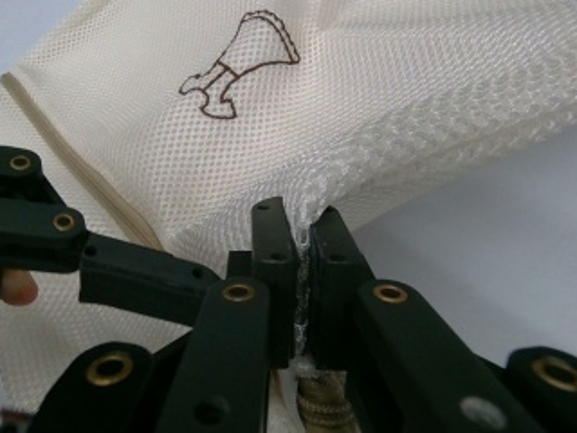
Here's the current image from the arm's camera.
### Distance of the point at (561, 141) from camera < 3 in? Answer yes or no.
No

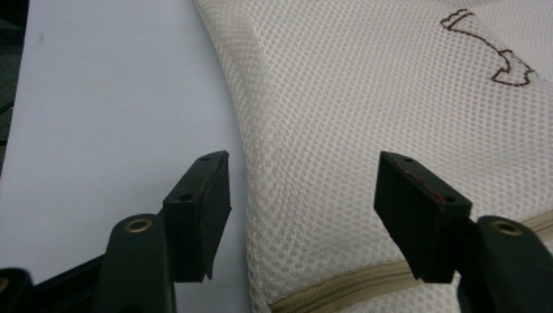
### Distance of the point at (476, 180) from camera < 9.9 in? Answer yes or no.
Yes

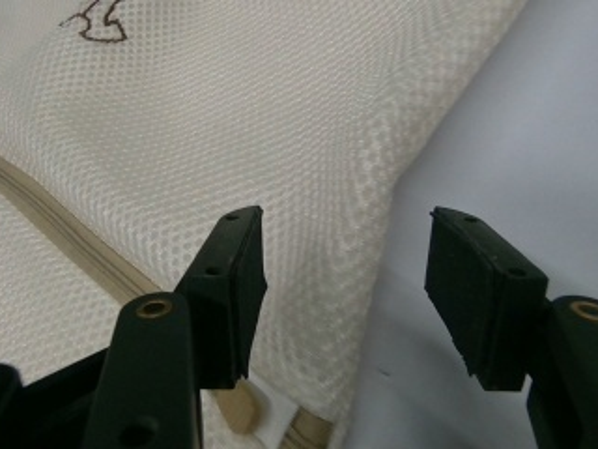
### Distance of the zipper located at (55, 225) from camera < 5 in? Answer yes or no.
No

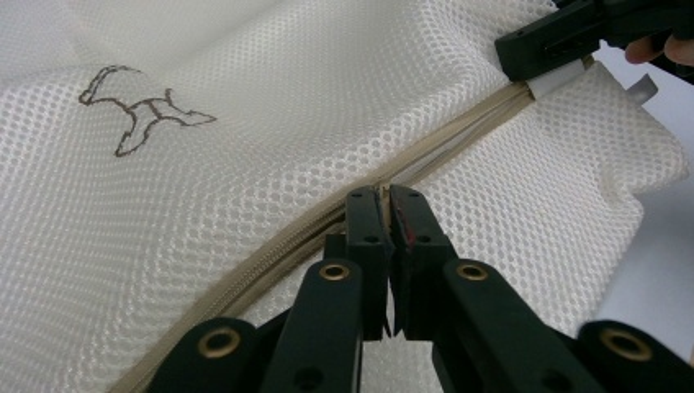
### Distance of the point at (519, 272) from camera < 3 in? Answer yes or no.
No

